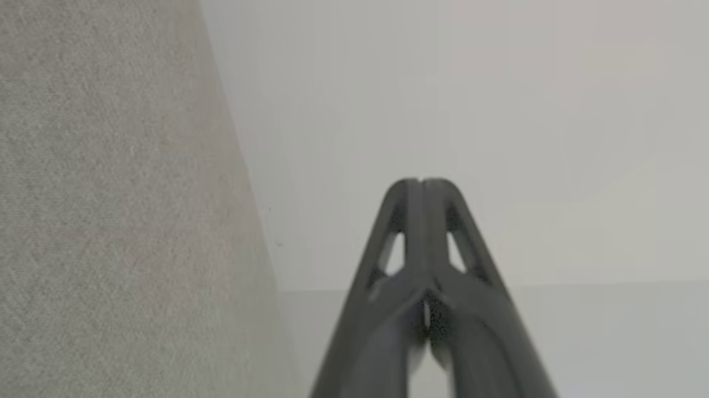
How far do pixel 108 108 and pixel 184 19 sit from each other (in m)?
0.101

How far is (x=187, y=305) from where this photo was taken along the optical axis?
0.342m

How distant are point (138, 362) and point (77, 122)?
0.378 feet

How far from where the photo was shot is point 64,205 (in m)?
0.234

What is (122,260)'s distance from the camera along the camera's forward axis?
27.6cm

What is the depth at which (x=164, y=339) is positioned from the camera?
1.033ft

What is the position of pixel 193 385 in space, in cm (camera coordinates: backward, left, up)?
(-35.2, 8.6, -10.1)

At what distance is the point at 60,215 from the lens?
0.233 meters

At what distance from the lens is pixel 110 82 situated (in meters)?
0.262

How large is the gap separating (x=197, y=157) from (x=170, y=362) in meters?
0.110

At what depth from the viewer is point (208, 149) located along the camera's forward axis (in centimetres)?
37.4

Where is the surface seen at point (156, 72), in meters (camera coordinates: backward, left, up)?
(-0.304, 0.099, 0.064)

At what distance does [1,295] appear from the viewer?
0.679ft

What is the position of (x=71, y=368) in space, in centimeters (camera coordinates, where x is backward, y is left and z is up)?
(-24.4, 10.5, -6.3)

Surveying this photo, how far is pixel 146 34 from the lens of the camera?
0.294 metres
